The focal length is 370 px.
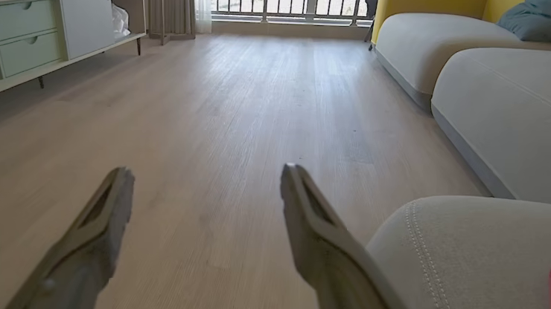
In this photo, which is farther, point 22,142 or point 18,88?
point 18,88

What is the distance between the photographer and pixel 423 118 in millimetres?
1695

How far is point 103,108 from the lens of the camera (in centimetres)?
155.9

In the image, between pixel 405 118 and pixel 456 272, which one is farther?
pixel 405 118

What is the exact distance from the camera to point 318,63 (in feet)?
8.234

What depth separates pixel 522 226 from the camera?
1.479ft

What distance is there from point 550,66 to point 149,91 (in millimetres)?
1541

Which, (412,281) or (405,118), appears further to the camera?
(405,118)

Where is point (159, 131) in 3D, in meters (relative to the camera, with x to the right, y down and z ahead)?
(-0.448, -0.086, 1.390)

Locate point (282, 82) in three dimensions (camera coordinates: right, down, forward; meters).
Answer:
(0.040, -0.407, 2.082)

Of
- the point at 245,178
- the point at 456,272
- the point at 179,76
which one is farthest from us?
the point at 179,76

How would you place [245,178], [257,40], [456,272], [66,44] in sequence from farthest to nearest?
[257,40] > [66,44] > [245,178] > [456,272]

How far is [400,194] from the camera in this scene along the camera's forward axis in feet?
3.784

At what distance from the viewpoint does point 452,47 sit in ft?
5.222

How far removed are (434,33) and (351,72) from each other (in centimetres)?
66.6

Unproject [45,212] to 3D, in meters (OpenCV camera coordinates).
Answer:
(-0.603, 0.161, 0.899)

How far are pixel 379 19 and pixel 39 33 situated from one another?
2.175 m

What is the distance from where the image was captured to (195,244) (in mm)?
872

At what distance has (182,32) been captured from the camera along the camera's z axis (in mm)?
3111

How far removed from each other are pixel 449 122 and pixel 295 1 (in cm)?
240.2

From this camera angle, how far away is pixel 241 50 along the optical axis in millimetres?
2761

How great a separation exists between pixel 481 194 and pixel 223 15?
2.898m

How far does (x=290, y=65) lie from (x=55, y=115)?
1.474m
